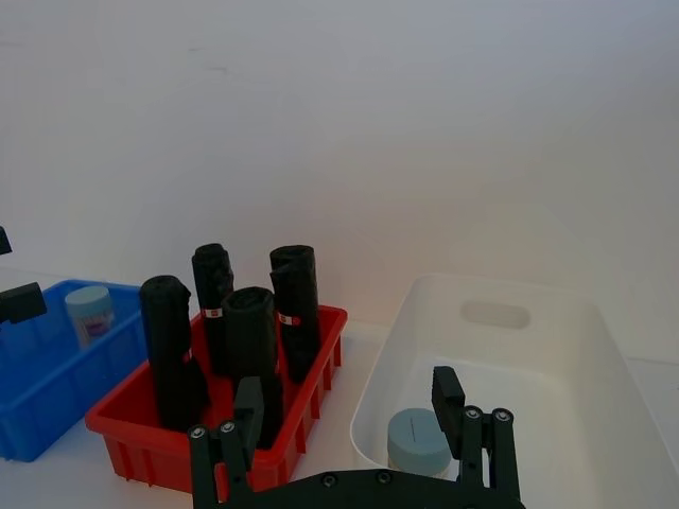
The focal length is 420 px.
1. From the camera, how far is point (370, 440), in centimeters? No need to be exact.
33 centimeters
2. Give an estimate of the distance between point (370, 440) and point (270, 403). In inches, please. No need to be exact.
4 inches
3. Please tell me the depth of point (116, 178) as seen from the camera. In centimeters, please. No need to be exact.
65 centimeters
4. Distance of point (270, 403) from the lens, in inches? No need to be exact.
15 inches
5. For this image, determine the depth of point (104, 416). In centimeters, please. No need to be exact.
36 centimeters
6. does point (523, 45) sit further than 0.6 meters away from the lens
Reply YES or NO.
NO
